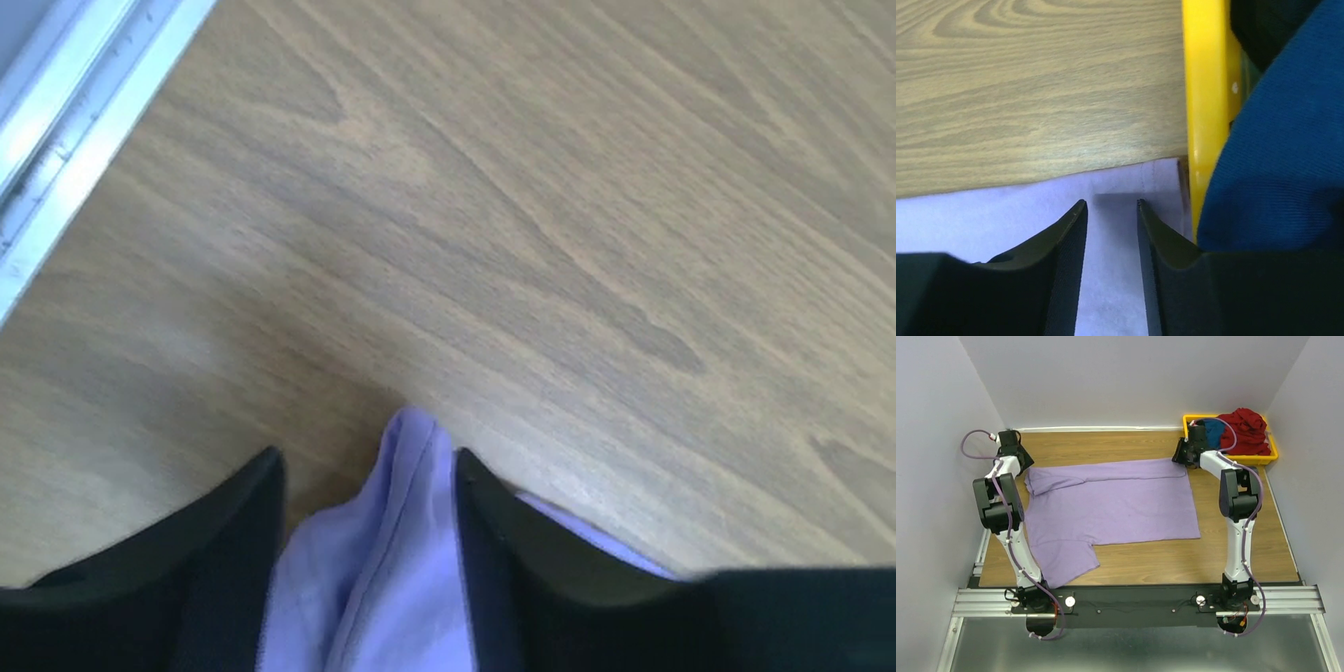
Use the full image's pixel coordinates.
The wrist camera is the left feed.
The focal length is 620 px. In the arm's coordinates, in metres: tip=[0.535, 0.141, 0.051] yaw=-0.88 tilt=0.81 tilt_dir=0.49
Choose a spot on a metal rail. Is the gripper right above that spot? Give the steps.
Metal rail: pixel (5, 233)
Going straight down, the gripper lands at: (348, 439)
Gap right in the picture: about -0.092 m
Gap up in the picture: about 0.059 m
Picture right, in the arm's axes = (cos(yaw), sin(yaw)) = (cos(-0.88), sin(-0.88)) = (0.637, -0.771)
Picture up, in the arm's axes = (-sin(yaw), cos(yaw)) = (0.771, 0.637)
Move = gap right * picture right + gap up * picture up = -0.092 * (0.637, -0.771) + 0.059 * (0.771, 0.637) = (-0.013, 0.109) m
Goal = tip + move = (0.535, 0.141) + (-0.013, 0.109) = (0.522, 0.250) m
Length of the move = sqrt((-0.013)^2 + 0.109^2) = 0.110 m
Lined up (within 0.02 m)? 0.110 >= 0.02, so no
